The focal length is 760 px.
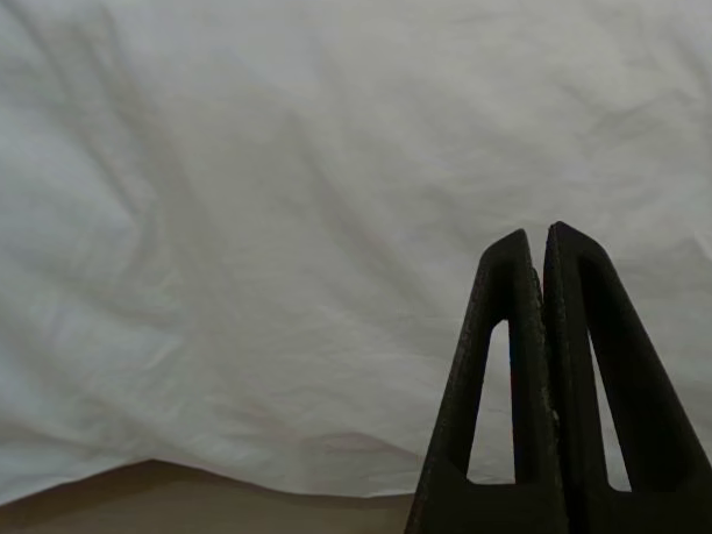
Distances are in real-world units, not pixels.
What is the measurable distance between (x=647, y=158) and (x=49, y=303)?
1.185 feet

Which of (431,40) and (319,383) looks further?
(319,383)

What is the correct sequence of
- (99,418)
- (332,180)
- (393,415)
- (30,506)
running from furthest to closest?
(30,506)
(99,418)
(393,415)
(332,180)

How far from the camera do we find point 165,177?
440 millimetres

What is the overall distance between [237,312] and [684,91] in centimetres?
27.4

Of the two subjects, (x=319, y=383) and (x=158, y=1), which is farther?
(x=319, y=383)

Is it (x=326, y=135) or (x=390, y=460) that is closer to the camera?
(x=326, y=135)

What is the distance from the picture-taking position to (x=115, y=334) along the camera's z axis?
0.51 m

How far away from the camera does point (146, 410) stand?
530 mm

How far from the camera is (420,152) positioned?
38.6cm

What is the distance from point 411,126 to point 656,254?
14.2 cm

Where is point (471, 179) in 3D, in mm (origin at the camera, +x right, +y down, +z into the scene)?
(59, -45, 384)

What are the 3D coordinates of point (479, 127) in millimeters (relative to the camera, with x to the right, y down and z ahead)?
(62, -70, 377)

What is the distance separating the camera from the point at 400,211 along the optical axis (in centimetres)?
39.8

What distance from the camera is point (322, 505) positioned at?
2.741 ft

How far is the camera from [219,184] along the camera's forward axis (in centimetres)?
42.1

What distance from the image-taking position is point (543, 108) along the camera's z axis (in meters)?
0.37

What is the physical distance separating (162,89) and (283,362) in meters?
0.17

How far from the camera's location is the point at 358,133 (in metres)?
0.39

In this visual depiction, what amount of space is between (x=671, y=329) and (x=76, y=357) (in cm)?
36.5

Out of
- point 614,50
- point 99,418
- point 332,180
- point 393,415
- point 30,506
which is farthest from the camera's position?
point 30,506

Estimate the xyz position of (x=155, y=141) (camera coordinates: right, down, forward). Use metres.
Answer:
(-0.105, -0.067, 0.429)

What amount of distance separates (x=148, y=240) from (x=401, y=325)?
6.30 inches
